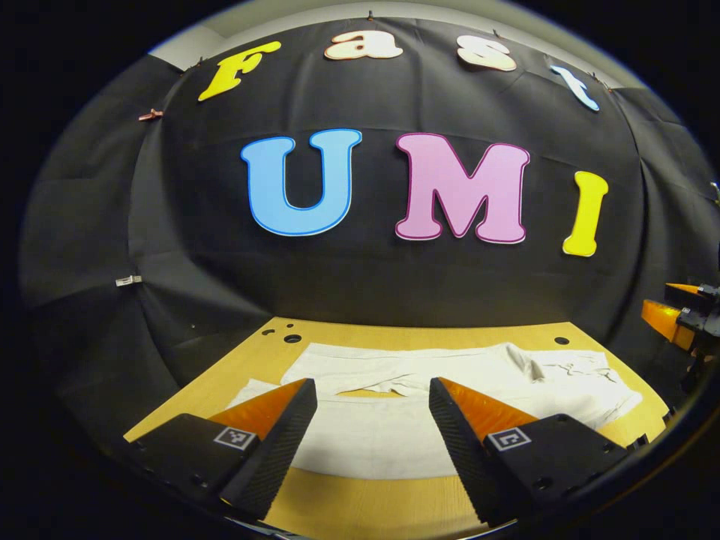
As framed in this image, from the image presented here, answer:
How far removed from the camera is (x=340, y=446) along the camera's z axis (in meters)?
0.293

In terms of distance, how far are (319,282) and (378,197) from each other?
32.2 centimetres

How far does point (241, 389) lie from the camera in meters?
0.429

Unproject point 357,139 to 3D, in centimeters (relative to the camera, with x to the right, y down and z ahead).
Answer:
(-1.2, -36.9, 52.0)

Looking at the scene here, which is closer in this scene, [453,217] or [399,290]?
[453,217]

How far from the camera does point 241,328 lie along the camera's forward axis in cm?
79.5

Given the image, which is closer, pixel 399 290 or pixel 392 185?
pixel 392 185

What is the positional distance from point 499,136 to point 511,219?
255 mm

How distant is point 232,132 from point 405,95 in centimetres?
51.1

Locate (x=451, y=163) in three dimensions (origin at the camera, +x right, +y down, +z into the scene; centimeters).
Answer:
(21.9, -29.6, 50.1)

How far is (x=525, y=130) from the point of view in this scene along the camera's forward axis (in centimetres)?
42.3

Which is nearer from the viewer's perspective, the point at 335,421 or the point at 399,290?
the point at 335,421

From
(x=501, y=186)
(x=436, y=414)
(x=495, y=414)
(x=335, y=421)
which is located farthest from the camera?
(x=501, y=186)

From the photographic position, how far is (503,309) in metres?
0.632

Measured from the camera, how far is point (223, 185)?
0.600 meters

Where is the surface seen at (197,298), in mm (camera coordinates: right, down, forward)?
(-591, 113, 722)

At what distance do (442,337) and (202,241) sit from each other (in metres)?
0.849

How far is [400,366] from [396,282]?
0.257m

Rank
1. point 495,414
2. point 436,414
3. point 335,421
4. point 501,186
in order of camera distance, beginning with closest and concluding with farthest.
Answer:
point 495,414 < point 436,414 < point 335,421 < point 501,186

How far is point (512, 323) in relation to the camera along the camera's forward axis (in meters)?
0.648

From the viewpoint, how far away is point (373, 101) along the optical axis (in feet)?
1.575

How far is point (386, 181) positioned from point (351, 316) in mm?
463

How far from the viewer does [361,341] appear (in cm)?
66.3
